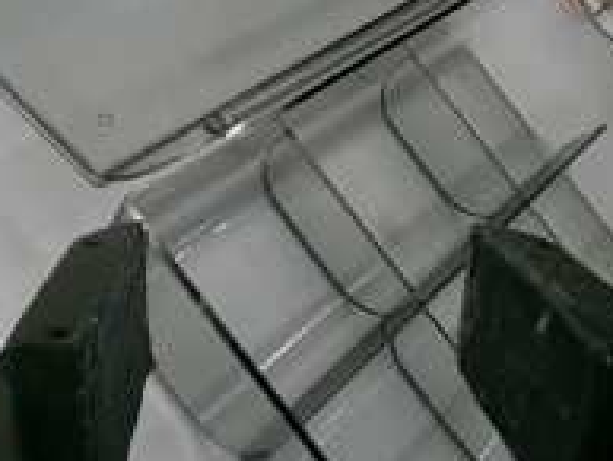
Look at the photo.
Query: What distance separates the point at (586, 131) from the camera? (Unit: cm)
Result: 26 centimetres.
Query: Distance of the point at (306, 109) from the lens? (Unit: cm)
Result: 23 centimetres.
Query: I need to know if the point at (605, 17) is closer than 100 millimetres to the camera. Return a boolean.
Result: False
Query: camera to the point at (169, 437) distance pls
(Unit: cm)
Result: 17 centimetres.
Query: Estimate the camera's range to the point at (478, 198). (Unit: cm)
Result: 25 centimetres.
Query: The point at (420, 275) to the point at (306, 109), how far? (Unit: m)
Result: 0.06 metres.
